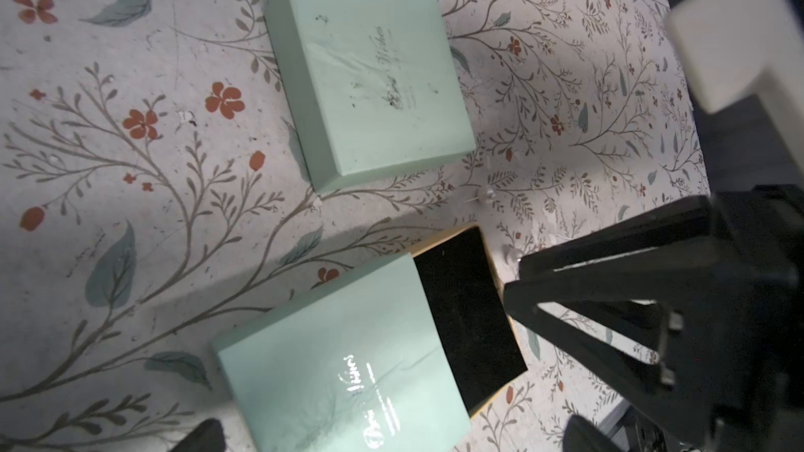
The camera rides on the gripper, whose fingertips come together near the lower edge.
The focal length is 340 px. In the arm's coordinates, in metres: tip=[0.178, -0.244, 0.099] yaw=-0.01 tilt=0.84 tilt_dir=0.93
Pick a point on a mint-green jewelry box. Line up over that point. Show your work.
Mint-green jewelry box: pixel (355, 28)
Spot straight below the gripper: (325, 398)
Offset right in the image ≈ 0.009 m
Offset up in the image ≈ 0.157 m
Image right, in the arm's axes = (cos(yaw), sin(yaw)) = (cos(-0.01), sin(-0.01)) = (1.000, -0.010)
Image up, in the arm's axes = (-sin(yaw), cos(yaw)) = (0.010, 1.000)
Move = offset right * image right + offset up * image up = 0.009 * (1.000, -0.010) + 0.157 * (0.010, 1.000) = (0.011, 0.157) m
Goal = tip + move = (0.178, -0.244) + (0.011, 0.157) = (0.189, -0.087) m
Distance to move = sqrt(0.011^2 + 0.157^2) = 0.157 m
Lined up before the move (within 0.02 m)? 0.157 >= 0.02, so no
